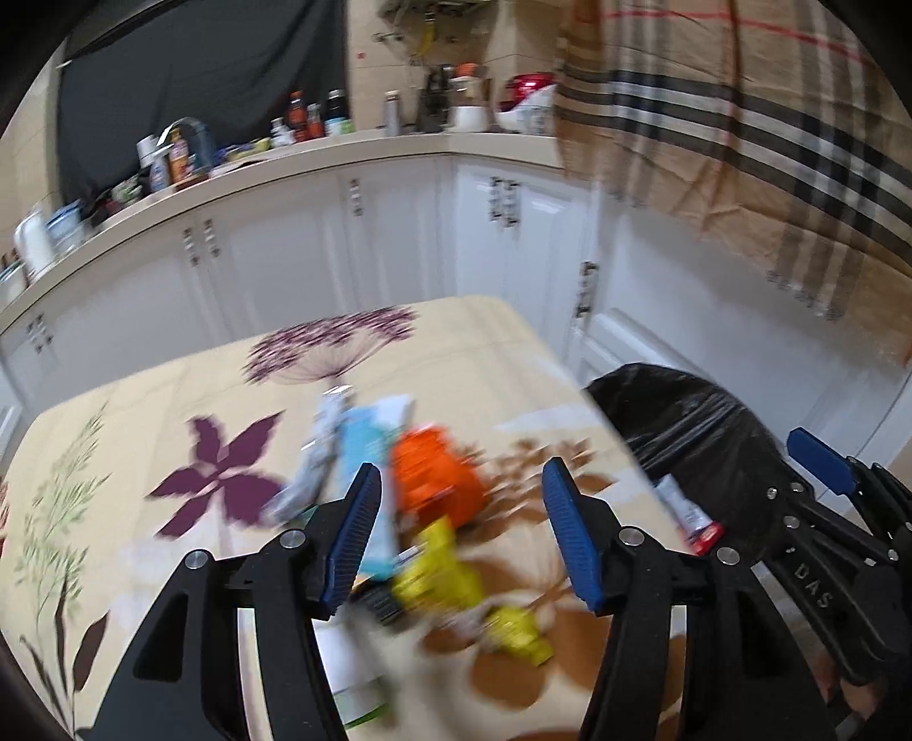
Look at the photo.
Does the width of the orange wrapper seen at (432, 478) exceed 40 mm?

yes

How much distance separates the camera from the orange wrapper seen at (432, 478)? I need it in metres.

0.159 m or so.

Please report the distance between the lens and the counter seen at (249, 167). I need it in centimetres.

Its depth is about 66.1 cm.

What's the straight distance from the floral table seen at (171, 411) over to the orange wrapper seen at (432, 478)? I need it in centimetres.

My estimate is 26.9 cm.

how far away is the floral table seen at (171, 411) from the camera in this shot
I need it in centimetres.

It's 24.1 cm away.

